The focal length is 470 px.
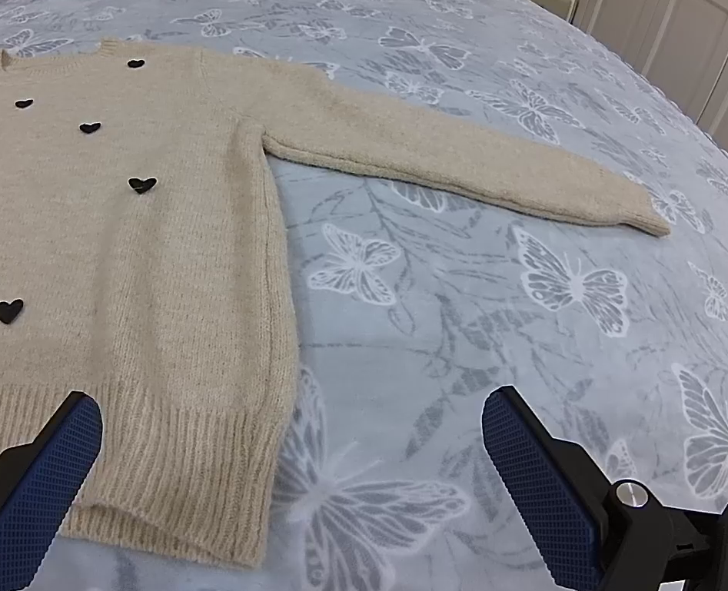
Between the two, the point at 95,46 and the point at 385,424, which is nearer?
the point at 385,424

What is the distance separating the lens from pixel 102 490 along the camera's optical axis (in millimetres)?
177

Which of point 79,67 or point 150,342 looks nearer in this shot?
point 150,342

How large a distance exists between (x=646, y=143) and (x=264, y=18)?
1.994ft

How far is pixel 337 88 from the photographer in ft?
1.59

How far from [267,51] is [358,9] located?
311 mm

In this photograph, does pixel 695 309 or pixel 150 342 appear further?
pixel 695 309

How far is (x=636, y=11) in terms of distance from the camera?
144.3 cm

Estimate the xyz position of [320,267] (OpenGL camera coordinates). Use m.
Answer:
(-0.028, 0.018, -0.309)

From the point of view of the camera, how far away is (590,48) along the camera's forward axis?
919mm

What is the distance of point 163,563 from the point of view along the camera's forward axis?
173 millimetres

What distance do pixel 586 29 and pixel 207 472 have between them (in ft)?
7.54

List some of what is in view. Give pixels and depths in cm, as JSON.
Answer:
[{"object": "bed", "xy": [520, 331], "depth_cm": 30.8}]

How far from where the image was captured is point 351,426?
24.0 centimetres

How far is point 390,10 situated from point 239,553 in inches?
34.42

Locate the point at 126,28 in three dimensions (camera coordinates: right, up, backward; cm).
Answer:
(-32.3, 37.7, -53.4)

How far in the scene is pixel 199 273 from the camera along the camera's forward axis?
0.28m

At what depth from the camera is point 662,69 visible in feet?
4.63
